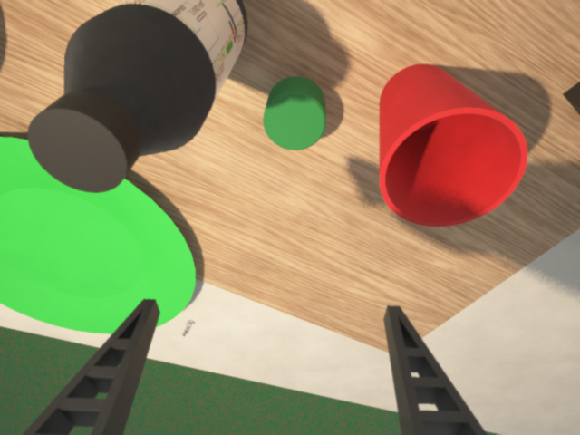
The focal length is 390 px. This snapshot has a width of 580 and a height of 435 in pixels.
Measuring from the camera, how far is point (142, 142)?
0.138 m

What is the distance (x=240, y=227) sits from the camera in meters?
0.361

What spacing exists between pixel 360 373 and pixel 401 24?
1.430ft

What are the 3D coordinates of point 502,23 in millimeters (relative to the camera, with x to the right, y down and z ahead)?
(132, -121, 240)

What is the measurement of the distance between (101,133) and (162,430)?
289.2cm

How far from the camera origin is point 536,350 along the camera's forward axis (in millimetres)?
464

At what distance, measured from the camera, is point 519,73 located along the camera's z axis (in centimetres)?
25.8

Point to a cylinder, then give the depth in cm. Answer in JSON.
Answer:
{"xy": [294, 113], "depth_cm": 25.4}

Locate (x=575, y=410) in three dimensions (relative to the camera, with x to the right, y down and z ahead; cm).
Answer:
(40.7, 27.5, 55.1)

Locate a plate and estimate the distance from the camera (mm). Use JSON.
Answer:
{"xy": [84, 249], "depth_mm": 387}

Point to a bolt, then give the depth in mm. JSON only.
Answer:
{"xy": [188, 326], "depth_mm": 462}

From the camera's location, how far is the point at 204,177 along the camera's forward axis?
32.7 cm

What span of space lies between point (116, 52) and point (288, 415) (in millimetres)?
2462

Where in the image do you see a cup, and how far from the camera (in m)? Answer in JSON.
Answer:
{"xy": [444, 150], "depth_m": 0.260}

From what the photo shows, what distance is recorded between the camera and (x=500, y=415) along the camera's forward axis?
0.575 m

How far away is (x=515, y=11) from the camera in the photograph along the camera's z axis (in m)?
0.235

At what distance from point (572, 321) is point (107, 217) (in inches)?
19.61

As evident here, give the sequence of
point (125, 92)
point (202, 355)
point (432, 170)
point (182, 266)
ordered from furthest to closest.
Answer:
point (202, 355)
point (182, 266)
point (432, 170)
point (125, 92)

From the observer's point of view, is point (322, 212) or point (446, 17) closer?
point (446, 17)

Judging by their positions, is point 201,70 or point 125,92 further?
point 201,70

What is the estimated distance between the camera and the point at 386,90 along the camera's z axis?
0.258 m

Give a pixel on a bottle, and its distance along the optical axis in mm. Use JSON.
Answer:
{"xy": [136, 87], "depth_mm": 132}
